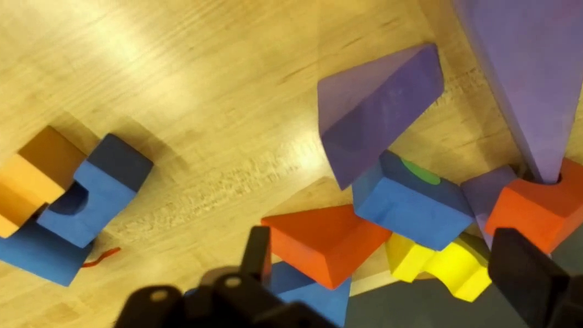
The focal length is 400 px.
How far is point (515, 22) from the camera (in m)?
0.20
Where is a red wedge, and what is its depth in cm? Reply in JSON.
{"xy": [325, 241], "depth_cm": 29.5}
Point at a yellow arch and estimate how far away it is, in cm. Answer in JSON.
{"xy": [442, 263], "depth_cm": 32.3}
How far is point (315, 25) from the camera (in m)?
0.24
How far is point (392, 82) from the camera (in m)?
0.23
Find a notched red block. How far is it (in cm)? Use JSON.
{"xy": [552, 203], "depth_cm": 24.2}
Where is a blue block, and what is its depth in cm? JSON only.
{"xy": [418, 211], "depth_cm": 27.4}
